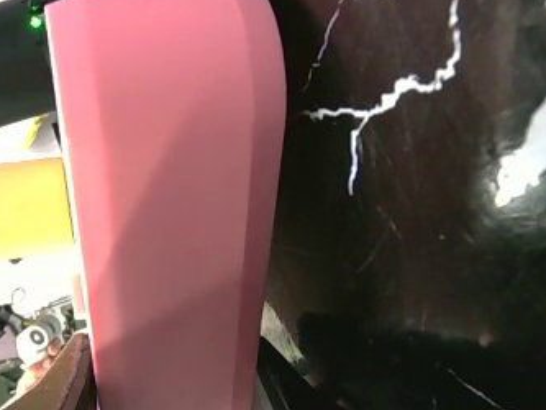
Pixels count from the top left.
Can you measure point (x=63, y=382) to point (x=136, y=132)? I need it in millimetres. Just the number.
Answer: 48
Can you measure point (x=438, y=148) to point (x=350, y=363)? I need it in millimetres. Just the number.
Answer: 54
Can you measure point (x=423, y=299) to point (x=76, y=187)? I need it in millimetres. Just the number.
Answer: 47
am i right that point (x=136, y=132) is further from camera than point (x=341, y=371)
Answer yes or no.
Answer: No
Point (x=438, y=148) is how far from the camera? I need it in millimetres. Just the number.
Answer: 67
Can you tell how far point (x=350, y=363) is from the camera? I need it in millimetres. Just the number.
Answer: 110
